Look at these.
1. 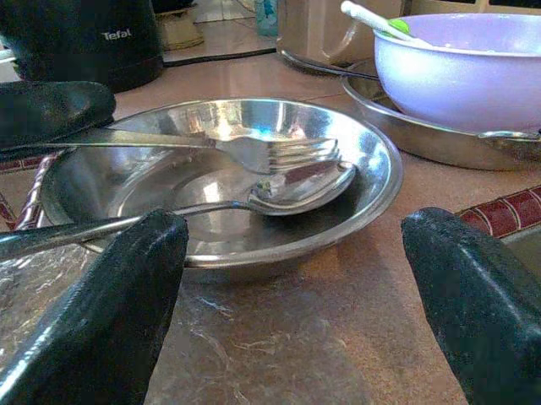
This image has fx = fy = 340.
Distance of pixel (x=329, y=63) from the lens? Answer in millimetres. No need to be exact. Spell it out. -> Three hundred forty-eight millimetres
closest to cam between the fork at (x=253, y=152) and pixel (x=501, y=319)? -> Pixel (x=501, y=319)
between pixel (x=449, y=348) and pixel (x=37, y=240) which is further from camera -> Pixel (x=37, y=240)
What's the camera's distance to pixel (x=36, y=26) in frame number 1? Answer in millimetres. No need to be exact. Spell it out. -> Three hundred four millimetres
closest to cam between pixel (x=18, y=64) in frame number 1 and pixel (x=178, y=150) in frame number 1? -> Pixel (x=178, y=150) in frame number 1
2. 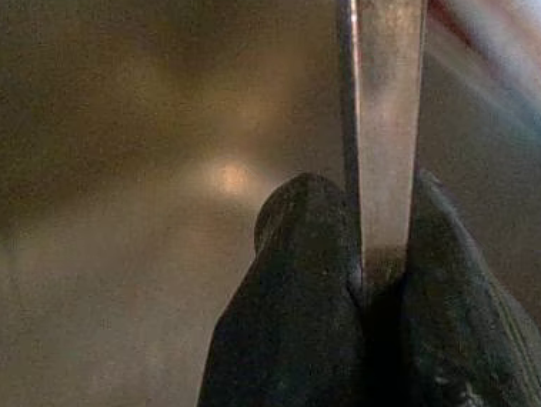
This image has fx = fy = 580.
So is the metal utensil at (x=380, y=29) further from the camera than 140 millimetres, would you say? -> Nope
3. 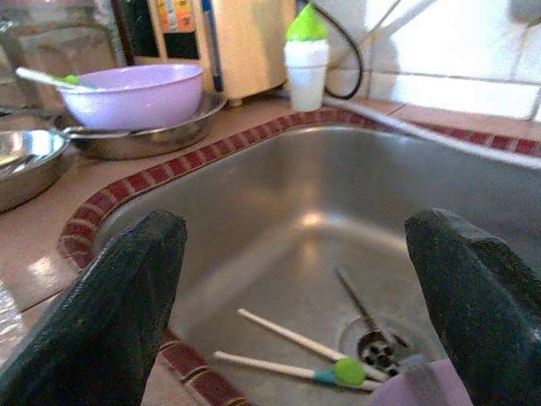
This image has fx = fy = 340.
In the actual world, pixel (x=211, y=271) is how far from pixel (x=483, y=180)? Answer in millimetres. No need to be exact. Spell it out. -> Two hundred eighty-one millimetres
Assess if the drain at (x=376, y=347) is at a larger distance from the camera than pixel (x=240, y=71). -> Nope
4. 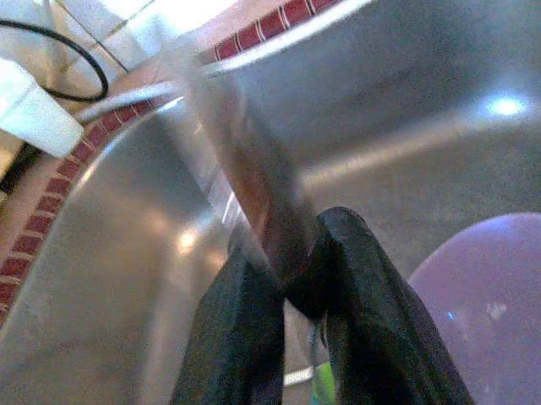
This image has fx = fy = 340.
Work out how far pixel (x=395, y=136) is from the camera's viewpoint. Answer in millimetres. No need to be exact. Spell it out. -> Two hundred seventy-seven millimetres
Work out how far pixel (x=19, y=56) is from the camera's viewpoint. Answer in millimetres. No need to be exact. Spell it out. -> Three hundred twenty-three millimetres
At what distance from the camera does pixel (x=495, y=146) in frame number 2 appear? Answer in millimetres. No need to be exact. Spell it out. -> Two hundred forty-one millimetres
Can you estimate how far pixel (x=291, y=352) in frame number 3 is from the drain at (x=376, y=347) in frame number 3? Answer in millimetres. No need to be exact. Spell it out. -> Seventy-seven millimetres
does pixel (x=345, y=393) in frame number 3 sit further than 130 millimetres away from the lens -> Yep
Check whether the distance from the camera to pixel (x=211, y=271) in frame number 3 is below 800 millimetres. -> Yep
